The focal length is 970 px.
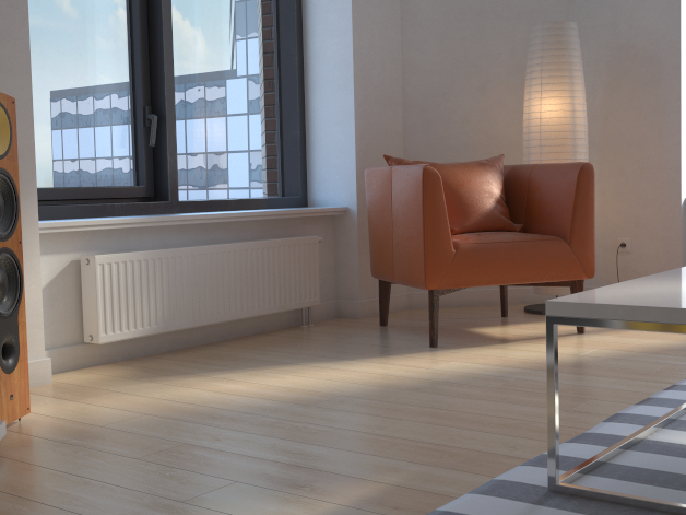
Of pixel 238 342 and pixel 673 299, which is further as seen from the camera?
pixel 238 342

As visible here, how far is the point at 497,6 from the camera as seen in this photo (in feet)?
18.0

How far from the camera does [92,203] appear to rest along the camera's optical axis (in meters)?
4.36

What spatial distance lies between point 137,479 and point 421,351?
1913 mm

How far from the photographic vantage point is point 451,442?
267 cm

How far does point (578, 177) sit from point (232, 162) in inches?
70.6

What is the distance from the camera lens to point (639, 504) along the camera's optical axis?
6.72 ft

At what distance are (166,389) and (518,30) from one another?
3156 mm

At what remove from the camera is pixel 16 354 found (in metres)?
2.99

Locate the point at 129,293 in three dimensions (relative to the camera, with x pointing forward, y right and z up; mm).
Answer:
(4023, -879, -148)

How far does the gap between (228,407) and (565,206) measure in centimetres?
201

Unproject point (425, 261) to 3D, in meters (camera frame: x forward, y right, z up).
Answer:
(4.15, 0.35, -0.02)

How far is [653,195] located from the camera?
17.5ft

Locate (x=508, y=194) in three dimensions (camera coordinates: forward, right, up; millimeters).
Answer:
(4887, 840, 321)

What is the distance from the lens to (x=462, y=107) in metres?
5.51

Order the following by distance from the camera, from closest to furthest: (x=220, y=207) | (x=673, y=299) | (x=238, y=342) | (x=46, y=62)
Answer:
(x=673, y=299)
(x=46, y=62)
(x=238, y=342)
(x=220, y=207)

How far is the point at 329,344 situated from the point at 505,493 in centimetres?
224

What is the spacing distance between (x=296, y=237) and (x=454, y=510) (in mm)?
2882

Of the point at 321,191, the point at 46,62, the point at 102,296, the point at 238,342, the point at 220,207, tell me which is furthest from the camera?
the point at 321,191

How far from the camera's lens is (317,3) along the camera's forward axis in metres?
5.22

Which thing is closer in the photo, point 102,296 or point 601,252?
point 102,296

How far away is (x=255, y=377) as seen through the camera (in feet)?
12.0
